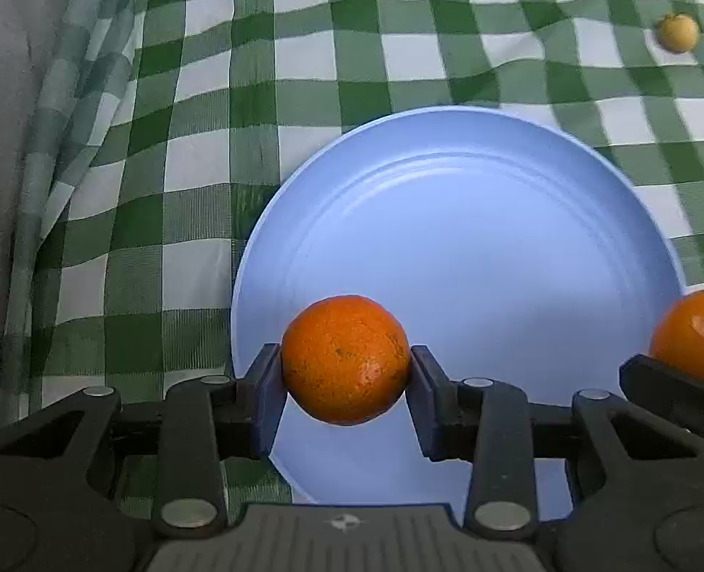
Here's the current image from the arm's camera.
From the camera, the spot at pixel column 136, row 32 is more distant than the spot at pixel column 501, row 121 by 48 mm.
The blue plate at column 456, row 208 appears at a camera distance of 243 mm.
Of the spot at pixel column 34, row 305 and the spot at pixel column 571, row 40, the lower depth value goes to the spot at pixel column 34, row 305.
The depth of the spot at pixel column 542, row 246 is 237 mm.
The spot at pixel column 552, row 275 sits 233 mm from the camera.
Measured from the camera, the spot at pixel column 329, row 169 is 234 mm away.
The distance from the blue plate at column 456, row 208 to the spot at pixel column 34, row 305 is 208 mm.
